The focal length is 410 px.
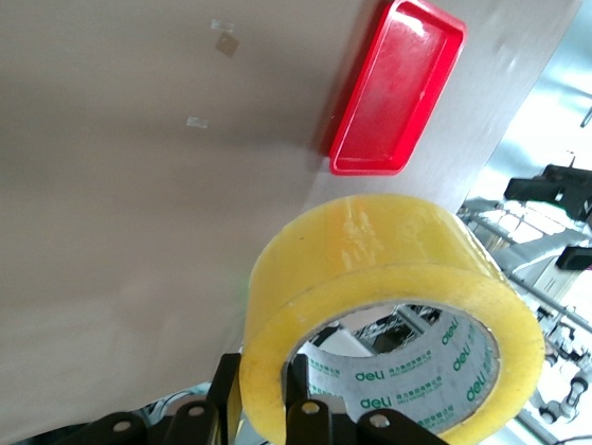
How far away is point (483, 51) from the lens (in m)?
0.969

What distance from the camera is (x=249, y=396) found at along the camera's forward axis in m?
0.149

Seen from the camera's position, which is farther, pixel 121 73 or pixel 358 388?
pixel 121 73

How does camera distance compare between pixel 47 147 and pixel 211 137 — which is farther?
pixel 211 137

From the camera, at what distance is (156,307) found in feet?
2.410

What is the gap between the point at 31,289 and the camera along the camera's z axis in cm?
55.5

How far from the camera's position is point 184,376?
0.917 meters

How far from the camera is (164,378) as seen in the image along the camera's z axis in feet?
2.867

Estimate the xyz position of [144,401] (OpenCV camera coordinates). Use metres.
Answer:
(-0.325, 0.383, 0.870)

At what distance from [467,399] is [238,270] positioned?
2.258 feet

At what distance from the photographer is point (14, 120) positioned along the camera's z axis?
434mm

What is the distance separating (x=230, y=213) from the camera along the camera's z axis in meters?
0.726

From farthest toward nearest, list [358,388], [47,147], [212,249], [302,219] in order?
[212,249]
[47,147]
[358,388]
[302,219]

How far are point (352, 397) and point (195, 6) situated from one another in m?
0.480

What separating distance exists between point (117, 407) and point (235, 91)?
668 millimetres

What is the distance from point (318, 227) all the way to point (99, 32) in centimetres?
41.9

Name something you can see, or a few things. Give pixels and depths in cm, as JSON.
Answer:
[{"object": "plain red tray", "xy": [399, 86], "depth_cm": 83.8}, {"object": "tape", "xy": [372, 270], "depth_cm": 12.8}]

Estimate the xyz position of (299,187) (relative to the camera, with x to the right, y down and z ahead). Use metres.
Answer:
(0.006, -0.069, 0.808)
